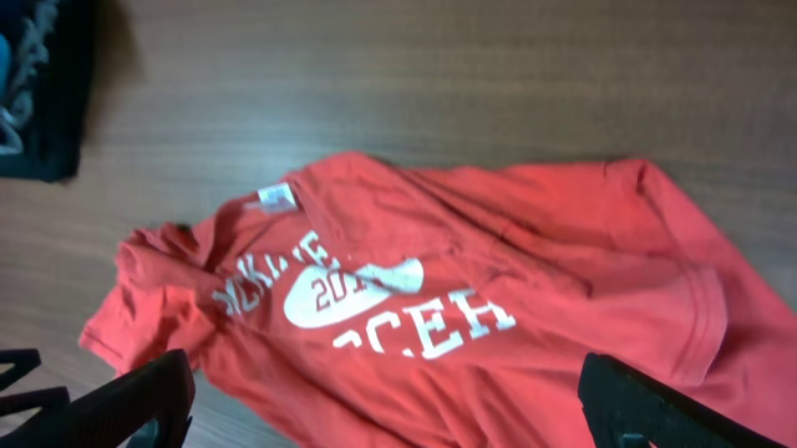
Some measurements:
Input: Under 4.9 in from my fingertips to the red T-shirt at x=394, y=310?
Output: no
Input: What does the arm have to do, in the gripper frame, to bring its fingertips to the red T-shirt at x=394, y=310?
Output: left by 0.1 in, down by 5.2 in, forward by 7.9 in
